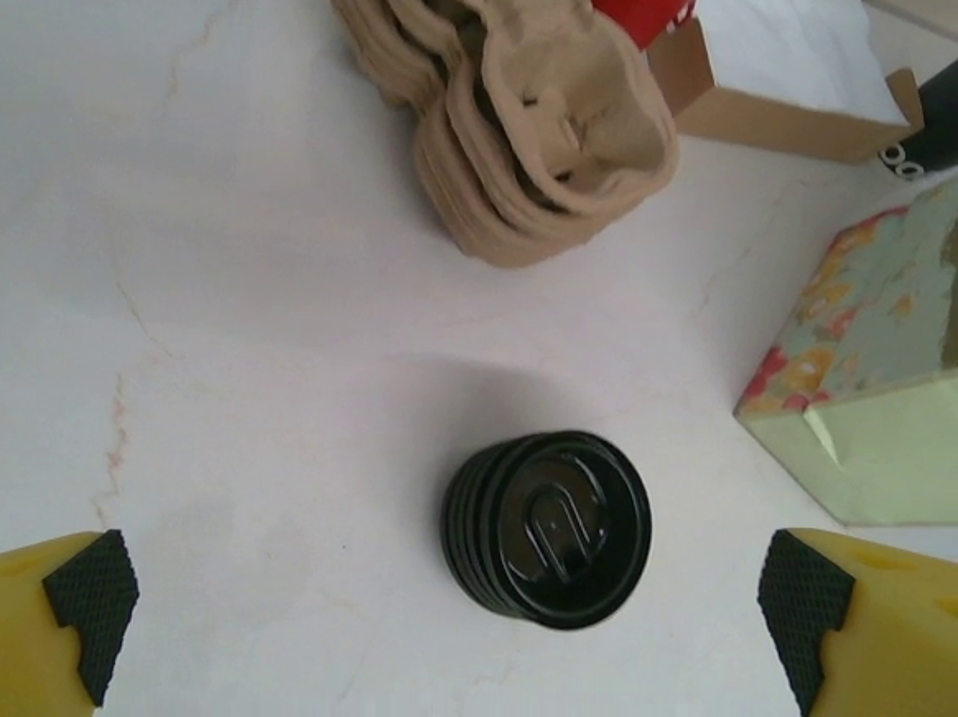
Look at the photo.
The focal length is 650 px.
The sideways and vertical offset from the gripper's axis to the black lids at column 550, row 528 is 0.06m to the right and 0.16m down.
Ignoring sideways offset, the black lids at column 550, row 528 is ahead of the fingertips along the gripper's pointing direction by 0.17m.
